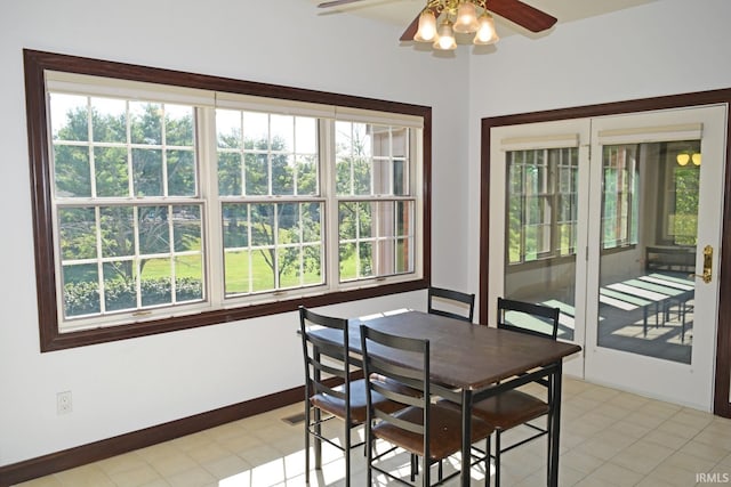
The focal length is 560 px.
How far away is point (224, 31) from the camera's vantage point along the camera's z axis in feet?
11.8

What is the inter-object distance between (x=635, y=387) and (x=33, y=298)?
416 cm

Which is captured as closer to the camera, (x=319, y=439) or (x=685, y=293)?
(x=319, y=439)

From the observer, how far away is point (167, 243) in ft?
11.5

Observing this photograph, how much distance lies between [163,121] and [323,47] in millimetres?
1356

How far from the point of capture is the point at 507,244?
204 inches

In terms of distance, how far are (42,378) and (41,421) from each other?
0.24 metres

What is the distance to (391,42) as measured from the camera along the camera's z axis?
4602 mm

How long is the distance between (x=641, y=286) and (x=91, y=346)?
3.89m

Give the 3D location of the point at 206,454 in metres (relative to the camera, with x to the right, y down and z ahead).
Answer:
(-0.95, 1.26, 3.34)

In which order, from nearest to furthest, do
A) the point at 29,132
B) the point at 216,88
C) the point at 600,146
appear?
1. the point at 29,132
2. the point at 216,88
3. the point at 600,146

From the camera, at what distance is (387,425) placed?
2684 mm

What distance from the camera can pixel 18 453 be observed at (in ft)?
9.80

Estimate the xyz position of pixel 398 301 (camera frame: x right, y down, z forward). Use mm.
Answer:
(282, 504, 4840)

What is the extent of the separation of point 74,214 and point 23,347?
0.76 metres

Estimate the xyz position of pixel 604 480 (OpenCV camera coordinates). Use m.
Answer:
(1.30, 1.29, 3.03)

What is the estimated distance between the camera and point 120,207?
10.8 ft

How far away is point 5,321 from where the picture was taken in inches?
115

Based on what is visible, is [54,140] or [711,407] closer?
[54,140]

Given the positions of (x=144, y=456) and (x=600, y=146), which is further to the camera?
(x=600, y=146)

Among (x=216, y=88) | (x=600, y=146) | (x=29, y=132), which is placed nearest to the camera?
(x=29, y=132)

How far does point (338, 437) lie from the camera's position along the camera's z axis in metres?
3.57

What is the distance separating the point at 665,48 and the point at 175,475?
4311 mm
